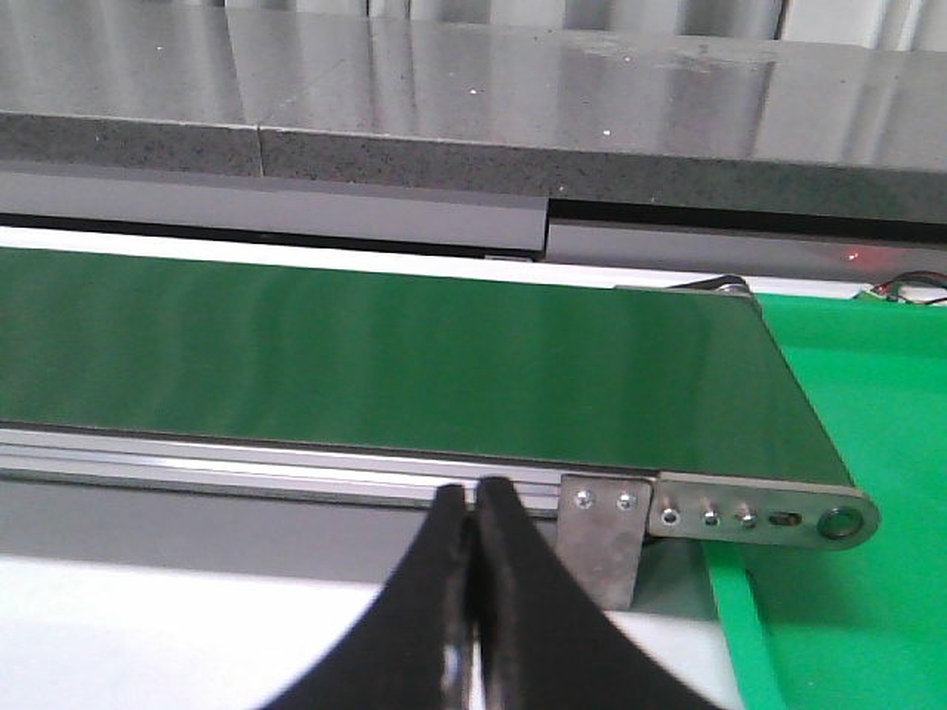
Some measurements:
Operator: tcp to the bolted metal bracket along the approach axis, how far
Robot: 5.4 inches.
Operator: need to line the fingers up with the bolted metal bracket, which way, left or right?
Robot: Right.
